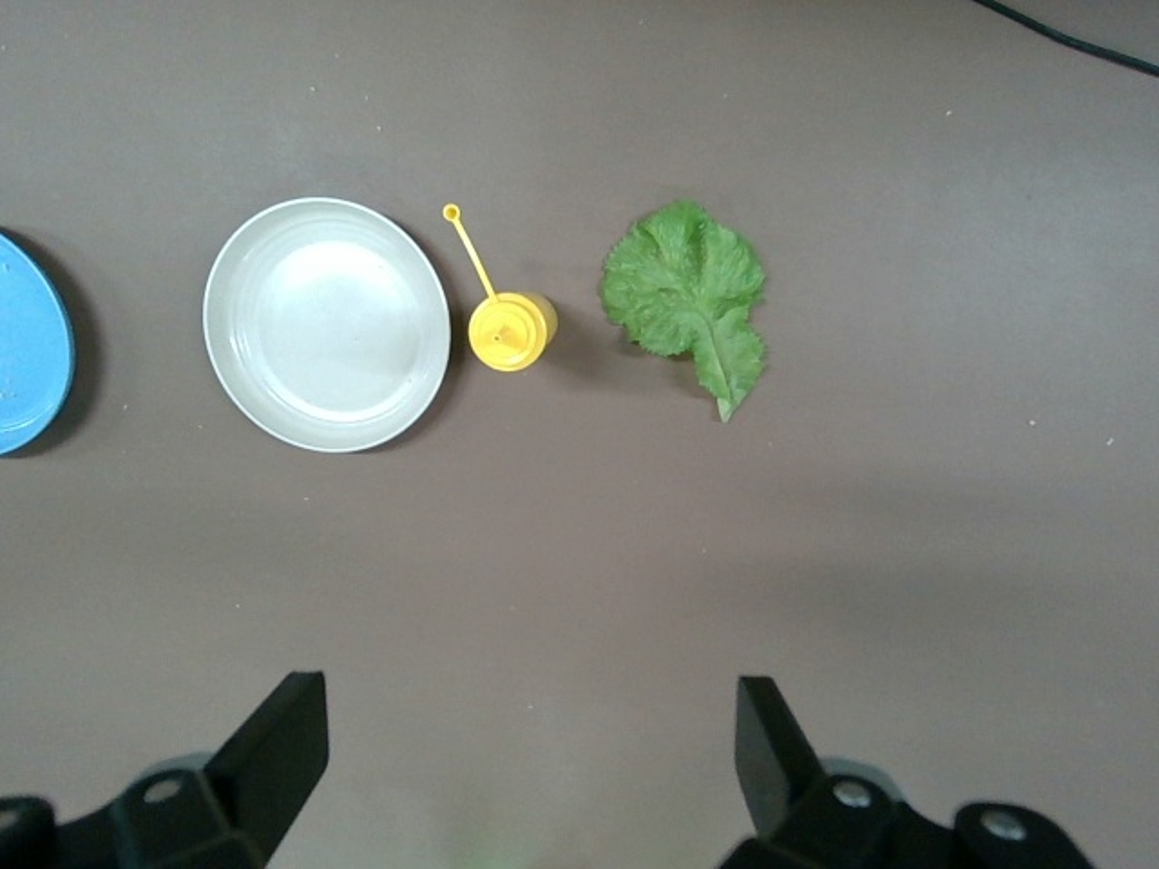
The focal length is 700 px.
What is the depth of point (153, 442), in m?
0.598
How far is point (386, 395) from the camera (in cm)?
57.3
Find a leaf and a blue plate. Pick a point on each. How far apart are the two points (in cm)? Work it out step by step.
Leaf: pixel (681, 288), depth ≈ 54.0 cm
Blue plate: pixel (38, 357), depth ≈ 57.4 cm
Gap across the image ≈ 52.8 cm
Depth gap = 57.4 − 54.0 = 3.4 cm
Total distance = √(gap across the image² + depth gap²) = √(52.8² + 3.4²) = 52.9 cm
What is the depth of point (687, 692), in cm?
61.9
